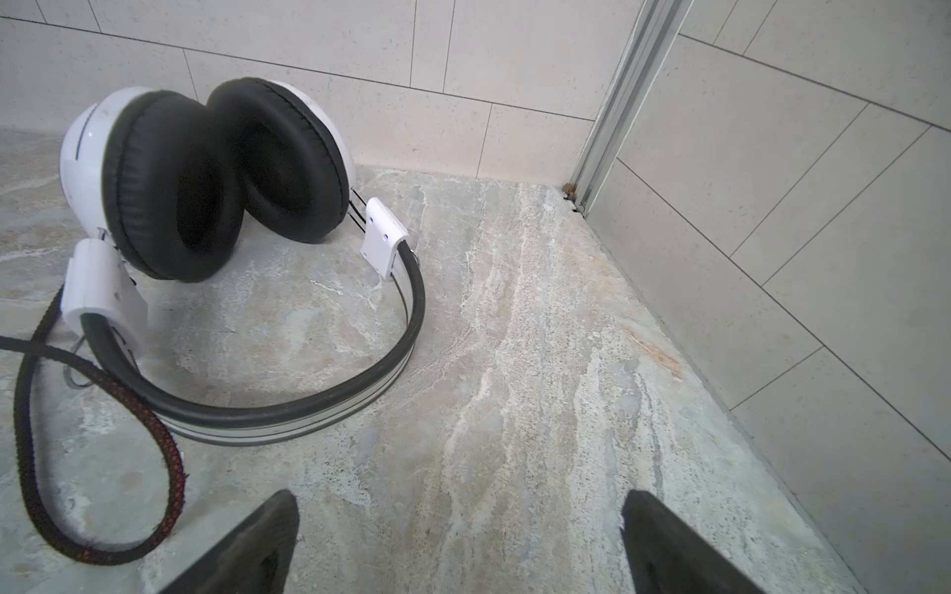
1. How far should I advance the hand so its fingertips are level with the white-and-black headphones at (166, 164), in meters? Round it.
Approximately 0.12 m.
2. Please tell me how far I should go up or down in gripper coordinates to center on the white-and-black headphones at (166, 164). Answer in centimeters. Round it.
8 cm up.
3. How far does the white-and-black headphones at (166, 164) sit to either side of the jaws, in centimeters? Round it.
14 cm to the left.
